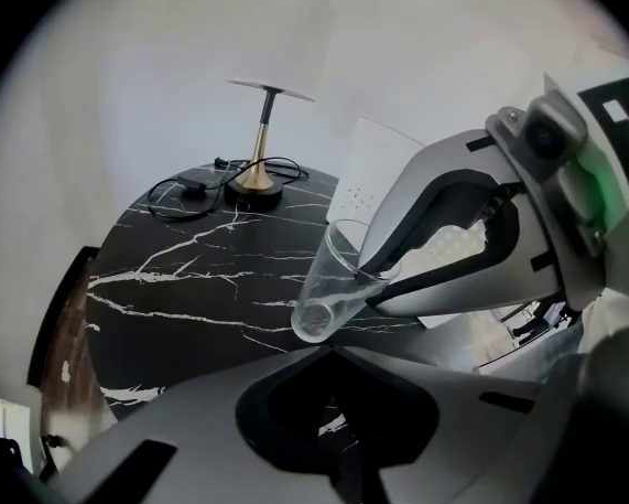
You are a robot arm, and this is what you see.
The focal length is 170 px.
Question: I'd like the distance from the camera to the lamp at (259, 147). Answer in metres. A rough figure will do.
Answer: 0.30

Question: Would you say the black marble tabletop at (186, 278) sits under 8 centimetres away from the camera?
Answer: no

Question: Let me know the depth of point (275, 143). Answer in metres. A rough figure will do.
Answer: 0.54

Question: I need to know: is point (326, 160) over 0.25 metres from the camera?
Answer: yes

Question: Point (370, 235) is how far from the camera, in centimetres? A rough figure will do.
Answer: 9

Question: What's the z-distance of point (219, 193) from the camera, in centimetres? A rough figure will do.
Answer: 33

